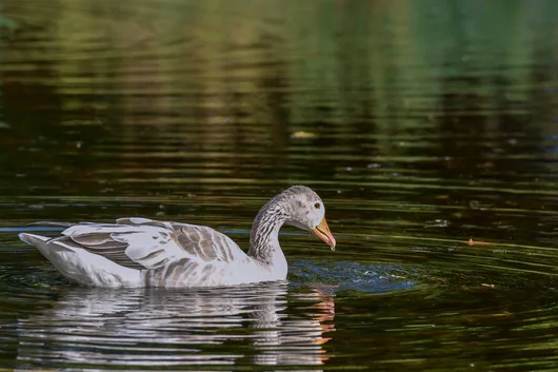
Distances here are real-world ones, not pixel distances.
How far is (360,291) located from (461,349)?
7.24 ft

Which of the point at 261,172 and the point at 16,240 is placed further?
the point at 261,172

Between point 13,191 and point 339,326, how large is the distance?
7687mm

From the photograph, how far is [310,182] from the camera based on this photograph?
62.5 ft

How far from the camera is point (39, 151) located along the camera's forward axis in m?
21.9

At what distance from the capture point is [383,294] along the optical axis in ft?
41.1

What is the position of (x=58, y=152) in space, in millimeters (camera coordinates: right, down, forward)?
(-3448, -527, 21728)

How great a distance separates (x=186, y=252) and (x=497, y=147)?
1114 cm

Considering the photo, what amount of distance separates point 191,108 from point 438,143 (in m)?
6.17

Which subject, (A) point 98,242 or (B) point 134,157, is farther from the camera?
(B) point 134,157

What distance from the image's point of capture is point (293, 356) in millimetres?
10317

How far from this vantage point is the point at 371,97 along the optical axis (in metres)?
30.0

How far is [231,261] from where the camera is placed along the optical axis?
42.6ft

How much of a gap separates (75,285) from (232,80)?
19432 mm

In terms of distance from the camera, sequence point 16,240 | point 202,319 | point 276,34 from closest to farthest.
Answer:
point 202,319
point 16,240
point 276,34

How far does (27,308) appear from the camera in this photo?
11.8 meters

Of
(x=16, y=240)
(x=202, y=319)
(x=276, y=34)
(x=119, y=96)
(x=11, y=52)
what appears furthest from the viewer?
(x=276, y=34)

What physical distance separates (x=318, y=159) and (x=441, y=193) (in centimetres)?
326

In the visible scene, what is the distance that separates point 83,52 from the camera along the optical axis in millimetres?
38835

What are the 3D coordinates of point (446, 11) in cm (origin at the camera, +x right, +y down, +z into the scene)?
(660, -687, 5460)

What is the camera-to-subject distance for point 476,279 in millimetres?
13282

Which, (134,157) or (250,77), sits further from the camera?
(250,77)

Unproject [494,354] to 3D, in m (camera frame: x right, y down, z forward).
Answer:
(1.62, 1.27, 10.48)
